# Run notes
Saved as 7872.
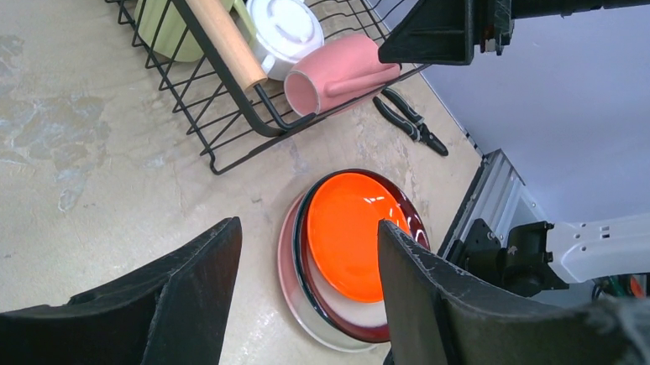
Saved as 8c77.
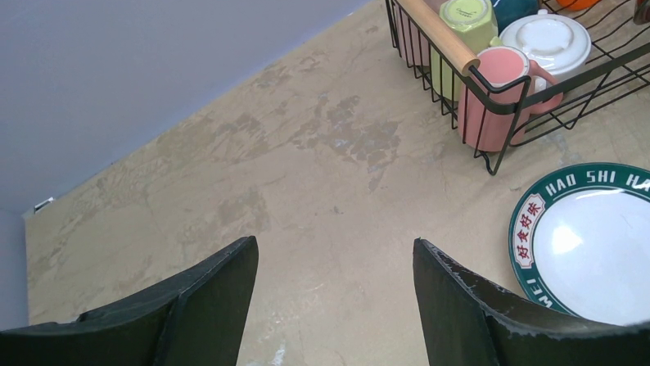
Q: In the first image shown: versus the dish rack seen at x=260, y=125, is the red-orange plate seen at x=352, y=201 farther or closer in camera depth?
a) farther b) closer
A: a) farther
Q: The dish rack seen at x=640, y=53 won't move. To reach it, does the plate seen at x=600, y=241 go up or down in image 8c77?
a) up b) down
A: a) up
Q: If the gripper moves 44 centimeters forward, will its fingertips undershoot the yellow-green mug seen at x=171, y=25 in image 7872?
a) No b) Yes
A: a) No
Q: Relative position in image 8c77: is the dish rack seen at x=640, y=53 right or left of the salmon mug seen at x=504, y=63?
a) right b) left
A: a) right
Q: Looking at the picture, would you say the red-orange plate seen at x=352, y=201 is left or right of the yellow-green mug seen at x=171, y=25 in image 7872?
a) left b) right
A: b) right
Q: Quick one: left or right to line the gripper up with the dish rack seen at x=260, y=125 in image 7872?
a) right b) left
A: b) left
